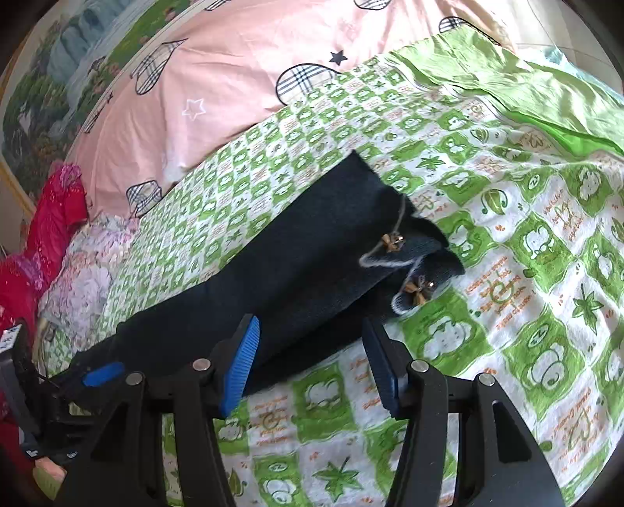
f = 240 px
Say the depth of the point at (227, 344). Answer in mm. Roughly is fine.
89 millimeters

Taking 1000 millimeters as the threshold, is the pink blanket near (242, 86) beyond it from the camera?
No

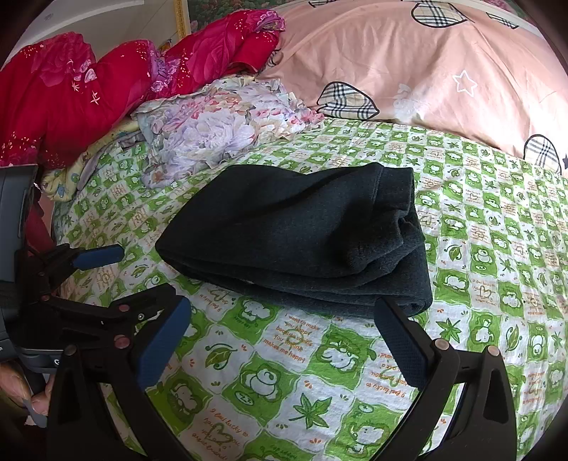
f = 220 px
Say the depth of the point at (268, 270). Answer in mm. Roughly is fine.
156 millimeters

Taking 91 millimeters as the threshold, is the pants near (302, 234) beyond it from the camera?
Yes

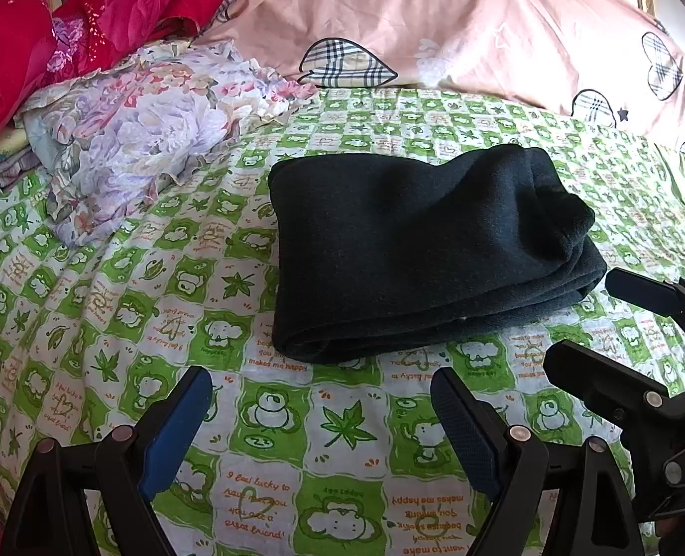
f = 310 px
Say the depth of the point at (321, 287). Answer in mm. Roughly is fine.
142 millimeters

Taking 150 millimeters as the threshold, is the crumpled pale floral cloth near (138, 126) beyond it from the camera?
Yes

